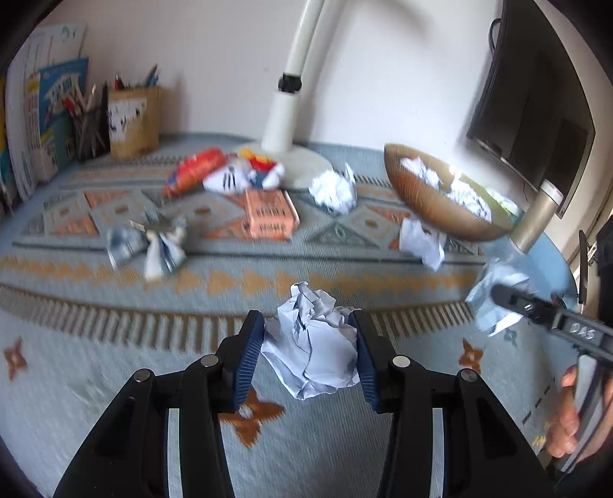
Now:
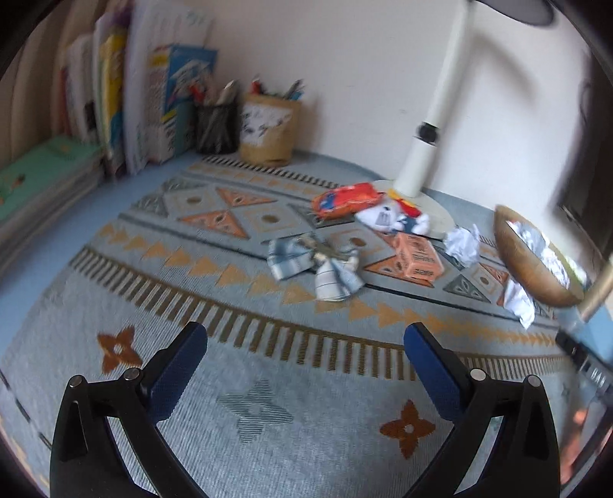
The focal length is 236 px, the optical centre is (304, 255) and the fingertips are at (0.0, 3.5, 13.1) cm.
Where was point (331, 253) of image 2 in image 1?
[160, 229]
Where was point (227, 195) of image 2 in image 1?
[91, 197]
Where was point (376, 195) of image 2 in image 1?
[218, 158]
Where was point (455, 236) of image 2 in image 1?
[321, 182]
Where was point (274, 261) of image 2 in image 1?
[110, 250]
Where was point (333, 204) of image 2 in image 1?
[177, 178]
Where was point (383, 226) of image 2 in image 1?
[231, 188]
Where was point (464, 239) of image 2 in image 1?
[333, 184]
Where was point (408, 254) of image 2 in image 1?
[251, 211]
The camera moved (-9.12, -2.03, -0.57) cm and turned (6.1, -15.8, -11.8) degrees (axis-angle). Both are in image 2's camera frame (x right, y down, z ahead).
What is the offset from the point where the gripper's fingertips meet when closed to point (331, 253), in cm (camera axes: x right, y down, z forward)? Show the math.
In image 1: (160, 229)
Lens distortion: too large to triangulate
Depth ≈ 21.1 cm
Right of the camera = (x − centre x) × depth ÷ focal length = (331 − 304) × 21.1 ÷ 236 = 2.4 cm
Down from the camera = (y − centre y) × depth ÷ focal length = (253 − 255) × 21.1 ÷ 236 = -0.2 cm
Offset = (right, down, depth) − fingertips = (2.4, -0.2, 21.1) − (0.0, 3.5, 13.1) = (2.4, -3.7, 8.0) cm
Between the fingers? no
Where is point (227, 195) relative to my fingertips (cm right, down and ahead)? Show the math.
In image 1: (91, 197)
Lens distortion: too large to triangulate
Depth ≈ 28.0 cm
Right of the camera ≈ -9.6 cm
Down from the camera ≈ -7.6 cm
Offset = (right, down, depth) − fingertips = (-9.6, -7.6, 28.0) − (0.0, 3.5, 13.1) = (-9.6, -11.1, 14.9) cm
Between the fingers? no
